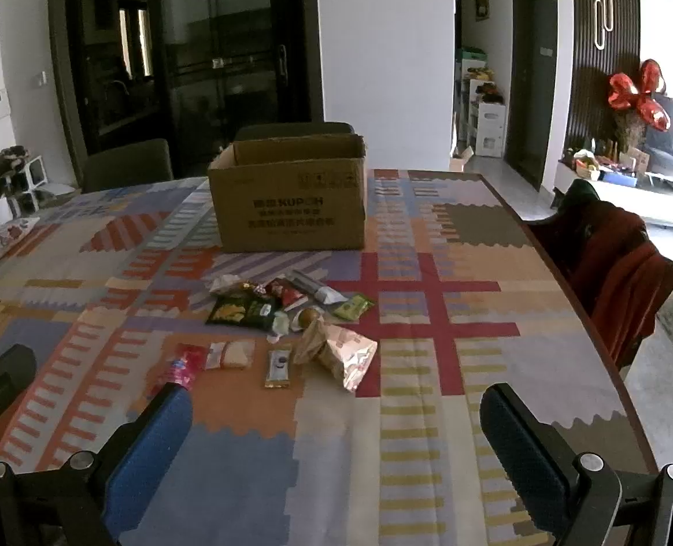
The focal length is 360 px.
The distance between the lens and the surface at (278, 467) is 275 millimeters.
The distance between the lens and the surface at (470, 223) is 630 millimeters.
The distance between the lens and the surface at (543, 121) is 2590 millimeters.
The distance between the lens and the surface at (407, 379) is 351 millimeters.
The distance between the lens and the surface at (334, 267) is 528 millimeters.
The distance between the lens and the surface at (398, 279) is 496 millimeters.
